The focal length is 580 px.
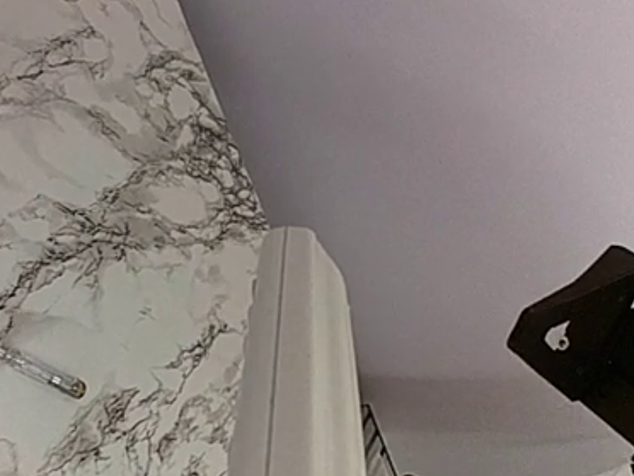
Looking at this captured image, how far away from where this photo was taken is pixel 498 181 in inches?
24.64

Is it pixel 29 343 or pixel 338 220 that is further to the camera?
pixel 338 220

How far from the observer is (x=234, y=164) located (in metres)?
0.656

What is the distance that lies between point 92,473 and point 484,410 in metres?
0.507

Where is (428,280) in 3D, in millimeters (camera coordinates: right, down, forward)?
(134, 51, 682)

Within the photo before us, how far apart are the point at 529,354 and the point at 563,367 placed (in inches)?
1.09

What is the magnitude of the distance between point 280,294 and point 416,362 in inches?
24.59

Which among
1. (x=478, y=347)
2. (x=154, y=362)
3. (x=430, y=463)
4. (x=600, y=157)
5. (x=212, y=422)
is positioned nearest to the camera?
(x=154, y=362)

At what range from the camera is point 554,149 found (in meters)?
0.595

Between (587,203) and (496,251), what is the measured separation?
11.9cm

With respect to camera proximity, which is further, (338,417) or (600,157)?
(600,157)

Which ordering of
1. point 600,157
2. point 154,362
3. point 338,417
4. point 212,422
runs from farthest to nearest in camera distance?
point 600,157 → point 212,422 → point 154,362 → point 338,417

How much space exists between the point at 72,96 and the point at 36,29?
0.225ft

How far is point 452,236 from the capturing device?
0.660 m

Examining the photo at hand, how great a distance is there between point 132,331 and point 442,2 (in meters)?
0.471

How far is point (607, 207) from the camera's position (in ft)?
1.929

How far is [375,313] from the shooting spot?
71.5 cm

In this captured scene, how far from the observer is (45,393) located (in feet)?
1.130

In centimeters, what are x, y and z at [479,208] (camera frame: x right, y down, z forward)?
(18.6, -3.3, 64.1)

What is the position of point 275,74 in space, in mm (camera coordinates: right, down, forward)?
(-50, -200, 685)

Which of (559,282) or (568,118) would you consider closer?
(568,118)

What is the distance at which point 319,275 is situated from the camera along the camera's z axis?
12.9 cm

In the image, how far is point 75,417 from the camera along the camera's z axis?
359 mm
